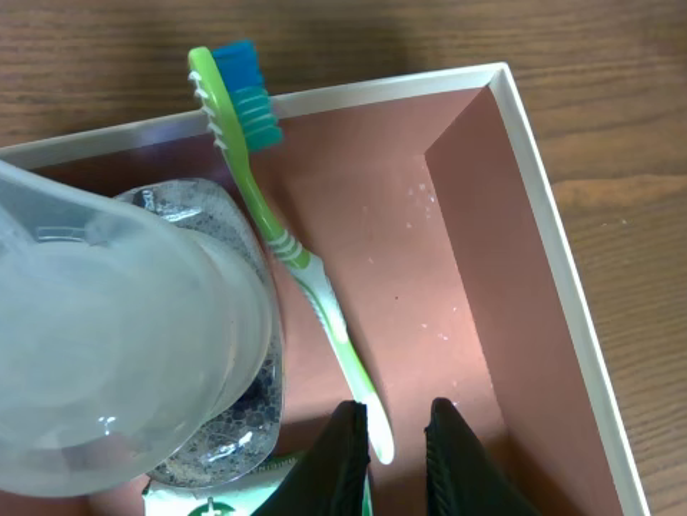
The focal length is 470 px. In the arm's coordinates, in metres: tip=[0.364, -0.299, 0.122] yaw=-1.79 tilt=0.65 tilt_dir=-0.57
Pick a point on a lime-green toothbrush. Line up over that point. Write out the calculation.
Lime-green toothbrush: at (225, 76)
Where the gripper would land: (315, 369)
Gap right in the picture ≈ -0.039 m
Gap up in the picture ≈ 0.091 m
Picture right, in the arm's axes = (cos(yaw), sin(yaw)) = (cos(-1.79), sin(-1.79)) = (-0.217, -0.976)
Picture up, in the arm's axes = (-sin(yaw), cos(yaw)) = (0.976, -0.217)
Move = gap right · picture right + gap up · picture up = -0.039 · (-0.217, -0.976) + 0.091 · (0.976, -0.217) = (0.097, 0.018) m
New position = tip + move = (0.364, -0.299) + (0.097, 0.018) = (0.461, -0.281) m
Distance to move = √(0.097² + 0.018²) = 0.099 m
Lined up to begin with (within 0.02 m)? 0.099 ≥ 0.02, so no
